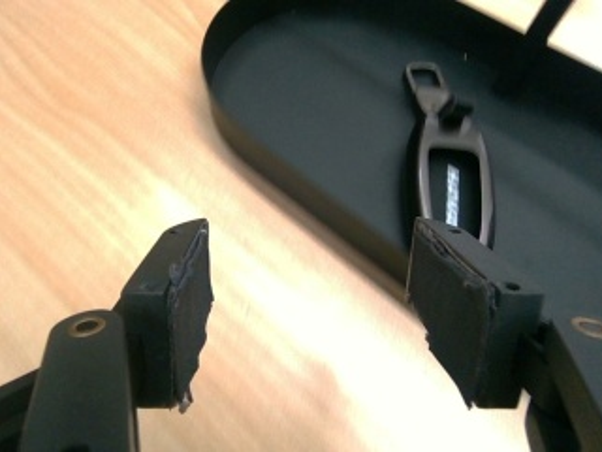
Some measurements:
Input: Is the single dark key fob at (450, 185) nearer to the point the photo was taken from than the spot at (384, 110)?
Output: Yes
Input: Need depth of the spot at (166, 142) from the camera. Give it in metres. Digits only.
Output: 0.223
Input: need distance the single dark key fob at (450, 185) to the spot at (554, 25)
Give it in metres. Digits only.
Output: 0.095
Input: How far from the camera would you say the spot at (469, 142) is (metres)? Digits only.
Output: 0.209
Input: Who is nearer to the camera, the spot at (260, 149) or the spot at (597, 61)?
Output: spot at (260, 149)
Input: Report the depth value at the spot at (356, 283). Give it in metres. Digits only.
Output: 0.191
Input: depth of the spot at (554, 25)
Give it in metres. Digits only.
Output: 0.209
